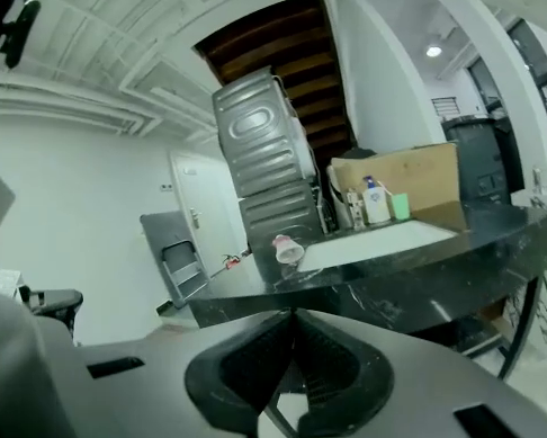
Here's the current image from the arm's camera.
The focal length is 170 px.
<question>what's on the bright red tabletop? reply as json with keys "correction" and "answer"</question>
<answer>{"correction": "the tabletop is black, not red", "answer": "a few bottles, a green item, a brown cardboard piece and a white flat area"}</answer>
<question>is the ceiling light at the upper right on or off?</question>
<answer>it's on.</answer>
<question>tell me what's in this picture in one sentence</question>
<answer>a black gripper points toward a dark, shiny table with some bottles and a cardboard piece on it, in a white-walled room with grey metal panels stacked behind and brown wooden slats above.</answer>
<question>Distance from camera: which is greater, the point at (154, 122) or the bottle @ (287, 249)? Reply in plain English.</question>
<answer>From the camera's viewpoint, the farther of the point at (154, 122) and the bottle @ (287, 249) is the point at (154, 122).</answer>
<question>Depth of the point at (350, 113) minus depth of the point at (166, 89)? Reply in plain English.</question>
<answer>The depth of the point at (350, 113) exceeds that of the point at (166, 89) by 49 centimetres.</answer>
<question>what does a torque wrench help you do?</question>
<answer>it helps you tighten a bolt or nut to a specific torque.</answer>
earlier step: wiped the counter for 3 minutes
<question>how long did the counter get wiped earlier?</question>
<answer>it was wiped for 3 minutes.</answer>
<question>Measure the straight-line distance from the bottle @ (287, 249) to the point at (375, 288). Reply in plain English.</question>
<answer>The point at (375, 288) lies at a distance from the bottle @ (287, 249) of about 26 centimetres.</answer>
